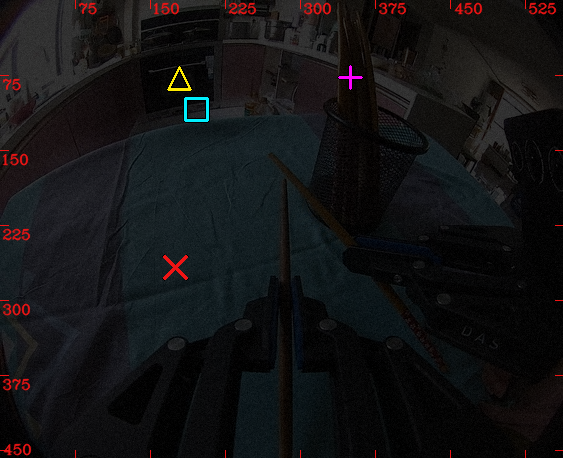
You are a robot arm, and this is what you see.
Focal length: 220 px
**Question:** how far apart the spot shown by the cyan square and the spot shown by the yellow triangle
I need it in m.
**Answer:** Straight line: 0.42 meters.

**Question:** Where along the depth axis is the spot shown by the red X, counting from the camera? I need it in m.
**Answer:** Approximately 0.14 meters.

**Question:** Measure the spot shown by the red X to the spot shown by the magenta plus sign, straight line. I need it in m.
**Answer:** It's about 0.21 meters.

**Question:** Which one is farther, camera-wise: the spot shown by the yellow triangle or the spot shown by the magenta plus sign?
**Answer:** My answer is the spot shown by the yellow triangle.

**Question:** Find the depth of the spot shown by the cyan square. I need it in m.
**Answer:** It's 1.88 meters away.

